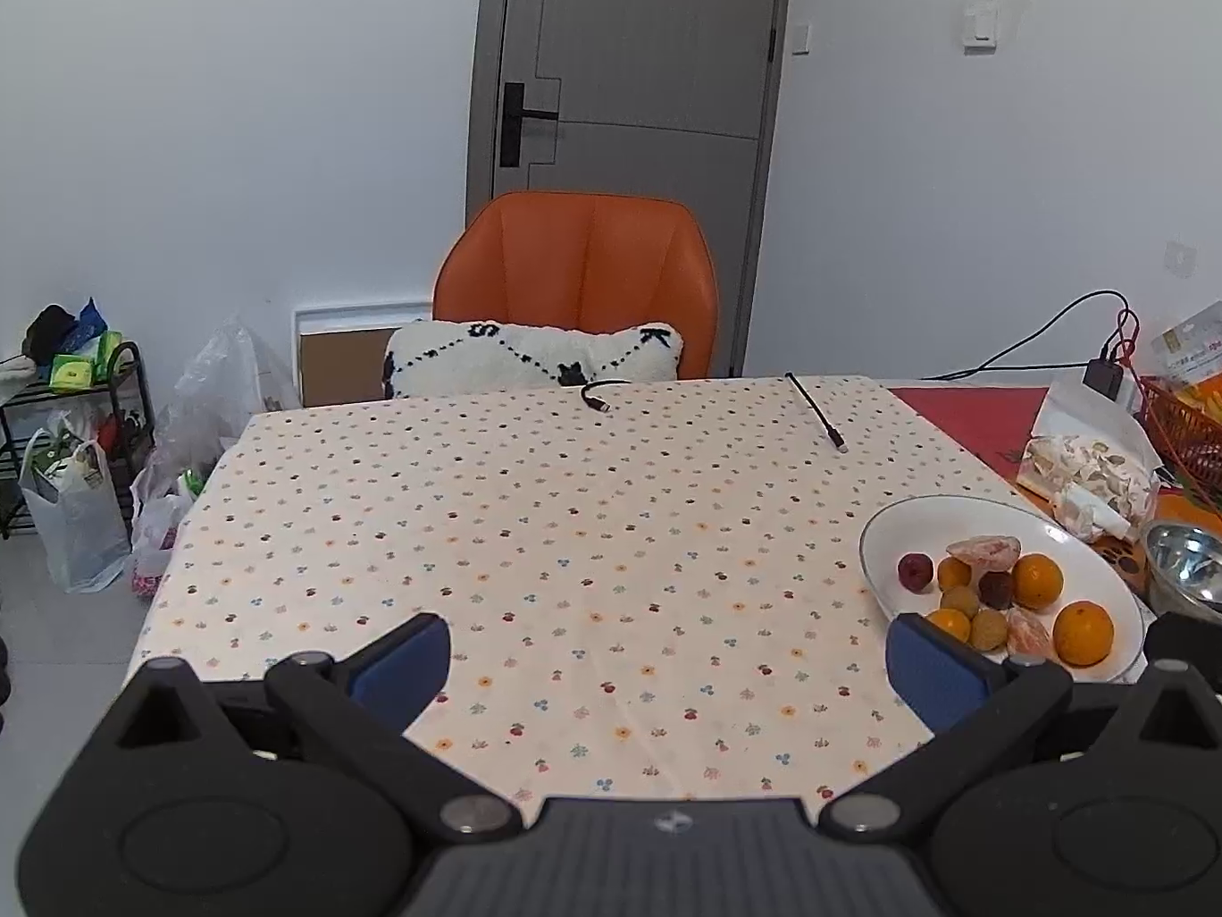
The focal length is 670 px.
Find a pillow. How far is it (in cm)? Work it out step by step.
Pixel: (432, 357)
Edges: (384, 359), (682, 350)
Apparent size = sqrt((682 - 384)**2 + (359 - 350)**2) = 298 px
Physical size ~ 47.8 cm
Depth = focal length * physical size / apparent size = 670 * 47.8 / 298 = 107.5 cm
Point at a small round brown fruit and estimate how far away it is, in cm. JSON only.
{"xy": [913, 572], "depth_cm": 42.5}
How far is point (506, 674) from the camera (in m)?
0.340
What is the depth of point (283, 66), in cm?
128.7
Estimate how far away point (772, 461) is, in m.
0.588
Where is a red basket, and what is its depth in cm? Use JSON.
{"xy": [1211, 450], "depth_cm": 65.6}
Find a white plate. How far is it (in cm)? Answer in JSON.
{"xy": [918, 524], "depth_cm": 46.2}
